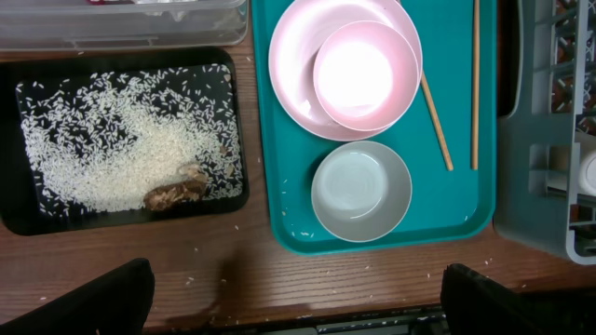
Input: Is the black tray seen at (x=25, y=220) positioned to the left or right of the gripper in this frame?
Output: left
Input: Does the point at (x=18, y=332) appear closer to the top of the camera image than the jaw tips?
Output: no
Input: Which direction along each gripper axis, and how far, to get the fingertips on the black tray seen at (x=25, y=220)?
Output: left by 32.9 cm, down by 14.3 cm, forward by 22.5 cm
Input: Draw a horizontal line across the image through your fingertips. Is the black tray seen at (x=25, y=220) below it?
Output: no
